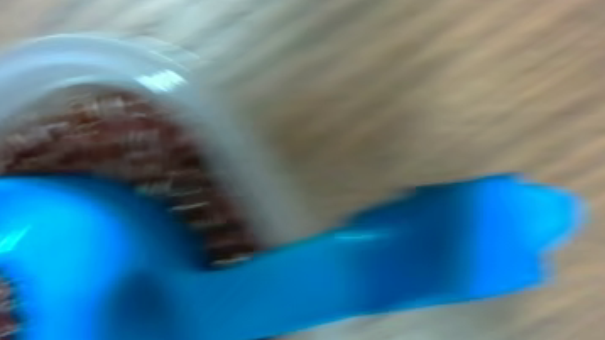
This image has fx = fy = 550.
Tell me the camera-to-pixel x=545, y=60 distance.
~7.8 in
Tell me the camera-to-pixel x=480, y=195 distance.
~4.7 in
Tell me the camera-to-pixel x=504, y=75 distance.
~7.8 in
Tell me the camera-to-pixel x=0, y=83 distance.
~7.2 in
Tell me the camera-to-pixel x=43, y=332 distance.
~6.3 in
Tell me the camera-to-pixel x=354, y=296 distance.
~4.7 in
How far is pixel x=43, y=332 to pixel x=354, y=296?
~4.0 in
